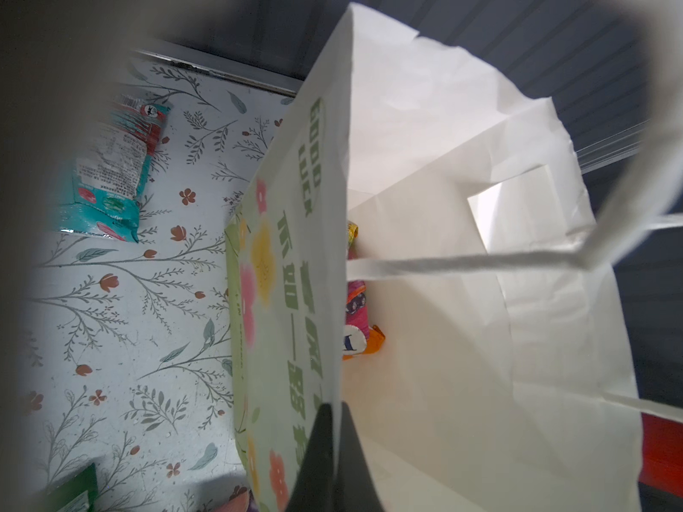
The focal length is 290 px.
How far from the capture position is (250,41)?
35.6 centimetres

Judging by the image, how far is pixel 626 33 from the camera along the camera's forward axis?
1.228 ft

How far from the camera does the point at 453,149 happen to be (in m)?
0.186

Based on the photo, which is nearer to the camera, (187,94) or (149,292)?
(149,292)

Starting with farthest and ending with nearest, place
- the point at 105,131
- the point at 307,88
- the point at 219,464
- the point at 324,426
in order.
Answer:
the point at 219,464
the point at 105,131
the point at 307,88
the point at 324,426

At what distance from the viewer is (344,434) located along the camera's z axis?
77mm

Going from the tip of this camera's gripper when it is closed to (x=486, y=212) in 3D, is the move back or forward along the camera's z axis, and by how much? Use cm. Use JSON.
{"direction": "forward", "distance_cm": 9.5}

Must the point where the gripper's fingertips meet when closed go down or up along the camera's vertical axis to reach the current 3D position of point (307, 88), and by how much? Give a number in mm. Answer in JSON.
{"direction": "up", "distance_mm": 107}

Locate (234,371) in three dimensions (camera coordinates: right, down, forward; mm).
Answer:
(-105, 106, 279)

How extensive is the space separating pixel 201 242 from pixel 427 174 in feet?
0.783

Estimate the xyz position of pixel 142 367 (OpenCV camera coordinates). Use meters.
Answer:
(-0.190, 0.099, 0.267)

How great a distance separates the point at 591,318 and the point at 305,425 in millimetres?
183

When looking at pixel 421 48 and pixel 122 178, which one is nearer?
pixel 421 48

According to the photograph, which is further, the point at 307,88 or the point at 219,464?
the point at 219,464

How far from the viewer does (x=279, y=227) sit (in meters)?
0.125

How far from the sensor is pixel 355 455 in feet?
0.232

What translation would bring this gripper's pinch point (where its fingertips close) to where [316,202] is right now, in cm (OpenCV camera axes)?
(-0.5, -6.8, 0.2)

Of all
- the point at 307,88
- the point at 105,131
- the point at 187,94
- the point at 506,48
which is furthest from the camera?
the point at 506,48

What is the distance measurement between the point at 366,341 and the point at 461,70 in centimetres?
21.6

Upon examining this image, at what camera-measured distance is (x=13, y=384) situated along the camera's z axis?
229 millimetres

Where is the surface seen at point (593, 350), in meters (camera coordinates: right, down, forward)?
(0.155, 0.055, 0.183)

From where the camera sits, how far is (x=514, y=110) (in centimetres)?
15.3

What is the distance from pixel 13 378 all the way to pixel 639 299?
0.918 metres

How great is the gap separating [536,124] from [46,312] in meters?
0.391

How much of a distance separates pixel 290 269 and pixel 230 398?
0.241 meters

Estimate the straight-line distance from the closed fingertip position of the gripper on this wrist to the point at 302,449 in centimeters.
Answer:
2.5

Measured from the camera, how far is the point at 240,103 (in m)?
0.351
